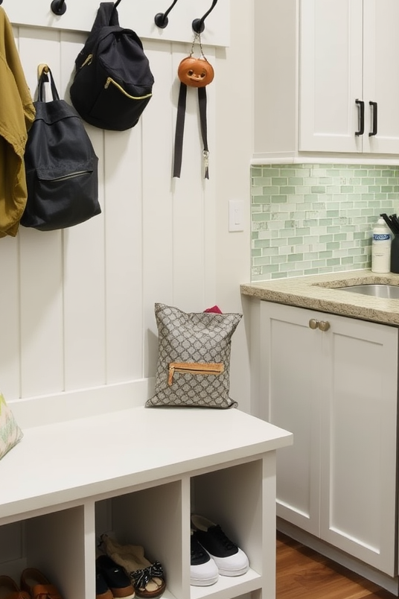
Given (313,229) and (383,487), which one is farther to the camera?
(313,229)

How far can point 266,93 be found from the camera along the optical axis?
271 cm

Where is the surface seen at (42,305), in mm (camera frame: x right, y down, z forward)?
(-486, 17, 2394)

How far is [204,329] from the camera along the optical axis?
8.37ft

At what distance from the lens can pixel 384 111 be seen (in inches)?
110

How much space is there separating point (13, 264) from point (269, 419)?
1119 mm

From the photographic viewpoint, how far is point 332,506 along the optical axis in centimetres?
262

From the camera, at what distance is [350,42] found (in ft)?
8.76

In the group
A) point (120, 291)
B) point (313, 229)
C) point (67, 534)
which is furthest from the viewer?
point (313, 229)

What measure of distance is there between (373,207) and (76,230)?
4.64 feet

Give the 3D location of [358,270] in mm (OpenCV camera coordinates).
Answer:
(663, -123, 3205)

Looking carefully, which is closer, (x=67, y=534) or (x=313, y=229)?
(x=67, y=534)

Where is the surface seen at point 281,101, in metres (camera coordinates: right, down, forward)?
(0.29, -0.69, 2.65)

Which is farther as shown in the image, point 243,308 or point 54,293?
point 243,308

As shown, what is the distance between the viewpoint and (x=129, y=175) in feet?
8.23

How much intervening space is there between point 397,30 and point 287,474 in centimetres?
167

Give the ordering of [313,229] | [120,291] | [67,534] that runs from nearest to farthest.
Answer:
[67,534] < [120,291] < [313,229]

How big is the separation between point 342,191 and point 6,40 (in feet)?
5.07

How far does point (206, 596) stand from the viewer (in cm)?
230

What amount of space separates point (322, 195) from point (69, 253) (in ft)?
3.76

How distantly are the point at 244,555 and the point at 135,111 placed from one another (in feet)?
4.59

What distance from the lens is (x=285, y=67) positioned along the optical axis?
2613 mm

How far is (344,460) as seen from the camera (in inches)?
100
